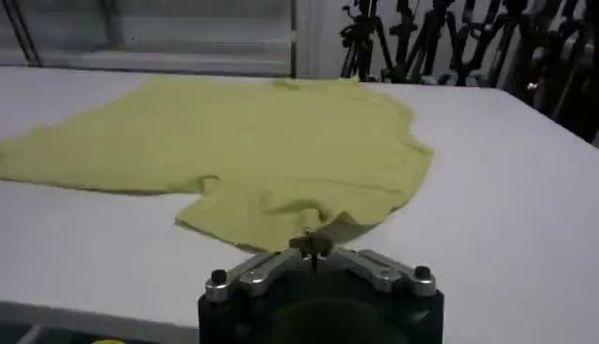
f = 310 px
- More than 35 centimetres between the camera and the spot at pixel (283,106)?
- Yep
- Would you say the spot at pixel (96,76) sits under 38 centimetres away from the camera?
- Nope
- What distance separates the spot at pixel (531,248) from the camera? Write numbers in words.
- Twenty-five centimetres
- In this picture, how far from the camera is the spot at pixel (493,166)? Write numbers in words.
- Thirty-seven centimetres
